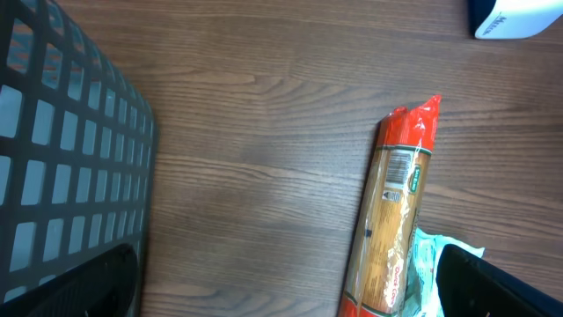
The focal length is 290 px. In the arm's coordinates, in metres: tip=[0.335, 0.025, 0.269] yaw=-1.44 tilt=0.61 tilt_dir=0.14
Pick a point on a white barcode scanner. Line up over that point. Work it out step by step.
White barcode scanner: at (503, 18)
Going straight down, the gripper lands at: (281, 218)
Error right in the picture ≈ 0.275 m
Error up in the picture ≈ 0.249 m
Picture right, in the arm's axes = (cos(yaw), sin(yaw)) = (cos(-1.44), sin(-1.44)) = (0.130, -0.991)
Picture up, in the arm's axes = (-sin(yaw), cos(yaw)) = (0.991, 0.130)
Move = error right × picture right + error up × picture up = 0.275 × (0.130, -0.991) + 0.249 × (0.991, 0.130) = (0.283, -0.240) m
Target = tip + move = (0.335, 0.025) + (0.283, -0.240) = (0.618, -0.215) m
Distance to move = √(0.283² + (-0.240)²) = 0.371 m
Lined up before moving (within 0.02 m)? 0.371 ≥ 0.02, so no
